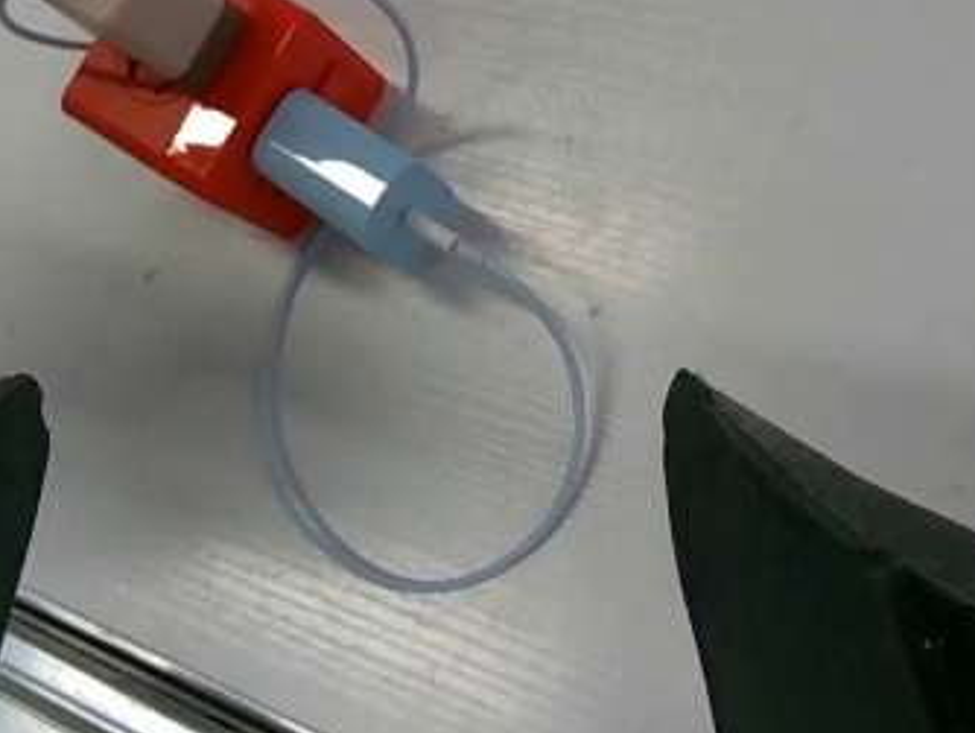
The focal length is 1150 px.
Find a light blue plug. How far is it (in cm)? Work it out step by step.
Location: (348, 173)
Edge pixels: (269, 120), (408, 216)
Size in the image = √((408 - 269)² + (216 - 120)²) = 169 px
Actual size ≈ 4.6 cm
Depth = focal length · actual size / size in the image = 1150 · 4.6 / 169 = 31.3 cm
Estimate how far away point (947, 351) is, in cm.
28.3
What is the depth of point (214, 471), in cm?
35.4
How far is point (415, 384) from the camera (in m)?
0.335
